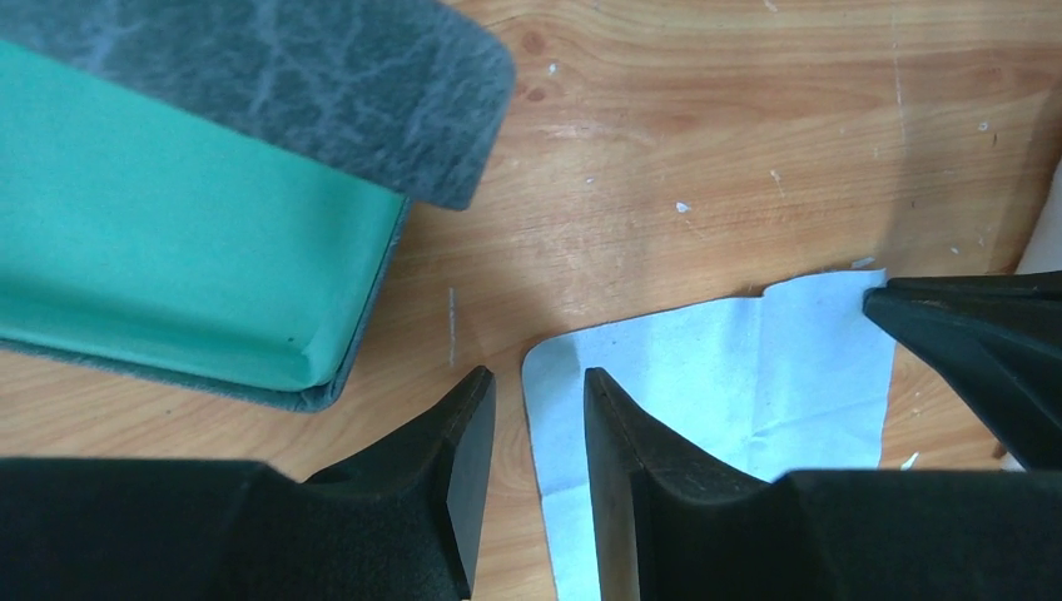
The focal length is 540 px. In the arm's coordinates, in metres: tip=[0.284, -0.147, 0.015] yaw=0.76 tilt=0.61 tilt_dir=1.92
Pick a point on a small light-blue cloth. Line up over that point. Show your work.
Small light-blue cloth: at (762, 372)
Where the gripper would land: (532, 364)
Gap right in the picture ~ 0.078 m
Gap up in the picture ~ -0.012 m
Picture right, in the arm's axes = (cos(yaw), sin(yaw)) = (cos(0.76), sin(0.76)) = (0.725, 0.689)
Picture up, in the arm's axes = (-sin(yaw), cos(yaw)) = (-0.689, 0.725)
Move = gap right * picture right + gap up * picture up = 0.078 * (0.725, 0.689) + (-0.012) * (-0.689, 0.725) = (0.065, 0.045) m
Goal = tip + move = (0.284, -0.147) + (0.065, 0.045) = (0.349, -0.102) m
Distance to move = sqrt(0.065**2 + 0.045**2) = 0.079 m
Lined up before the move (within 0.02 m)? 0.079 >= 0.02, so no
